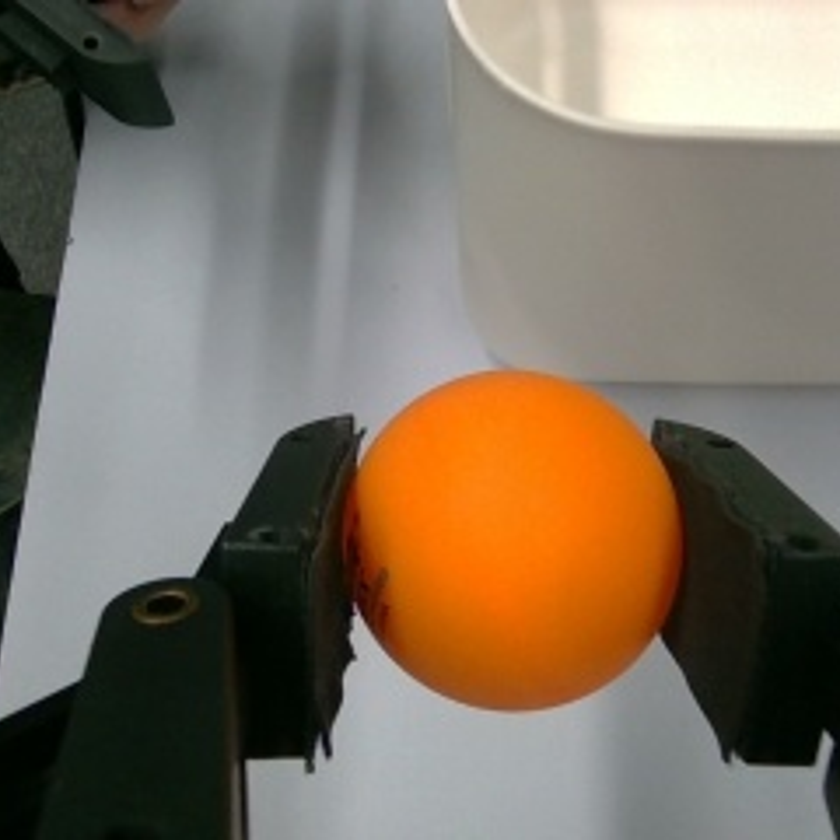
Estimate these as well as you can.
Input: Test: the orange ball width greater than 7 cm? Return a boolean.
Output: false
